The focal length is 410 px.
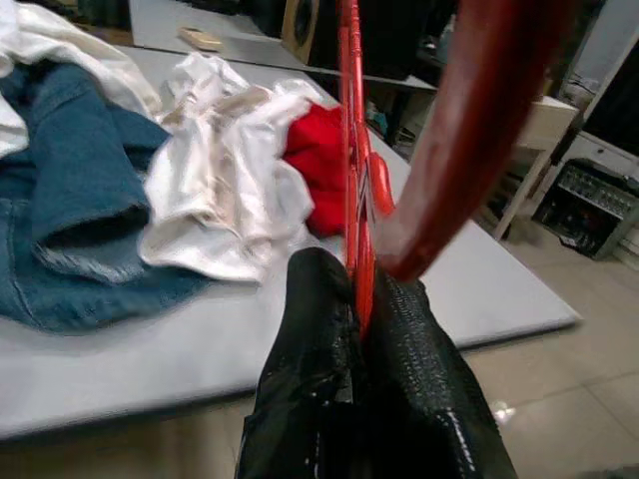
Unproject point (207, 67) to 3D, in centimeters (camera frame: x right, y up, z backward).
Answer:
(-17.2, 25.5, -60.6)

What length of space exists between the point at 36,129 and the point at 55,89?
5.3cm

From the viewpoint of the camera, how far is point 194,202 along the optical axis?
275 mm

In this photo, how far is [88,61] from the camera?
0.355 meters

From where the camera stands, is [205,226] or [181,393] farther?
[205,226]

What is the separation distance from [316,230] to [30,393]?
216 mm

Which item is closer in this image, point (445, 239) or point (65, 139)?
point (445, 239)

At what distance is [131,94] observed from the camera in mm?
392

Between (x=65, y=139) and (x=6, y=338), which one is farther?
(x=65, y=139)

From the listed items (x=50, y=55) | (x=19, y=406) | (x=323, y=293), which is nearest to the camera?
(x=323, y=293)

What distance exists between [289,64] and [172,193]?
26.63 inches

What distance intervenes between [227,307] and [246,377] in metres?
0.053

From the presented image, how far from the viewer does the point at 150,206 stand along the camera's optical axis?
0.287 m

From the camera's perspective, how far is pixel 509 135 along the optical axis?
0.044m

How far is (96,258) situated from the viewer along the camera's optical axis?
0.251 m

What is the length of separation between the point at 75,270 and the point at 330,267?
0.215 meters

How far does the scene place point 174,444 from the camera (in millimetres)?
881

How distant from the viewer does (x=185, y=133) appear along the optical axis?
34.9 centimetres

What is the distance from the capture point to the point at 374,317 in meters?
0.068

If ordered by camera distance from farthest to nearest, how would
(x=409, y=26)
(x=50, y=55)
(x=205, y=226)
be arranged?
(x=409, y=26) → (x=50, y=55) → (x=205, y=226)

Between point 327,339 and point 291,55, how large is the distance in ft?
3.288

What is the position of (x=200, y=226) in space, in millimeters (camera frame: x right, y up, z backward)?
(-82, 7, -272)

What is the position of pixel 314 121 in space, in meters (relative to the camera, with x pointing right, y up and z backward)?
(-0.006, 0.102, -0.359)
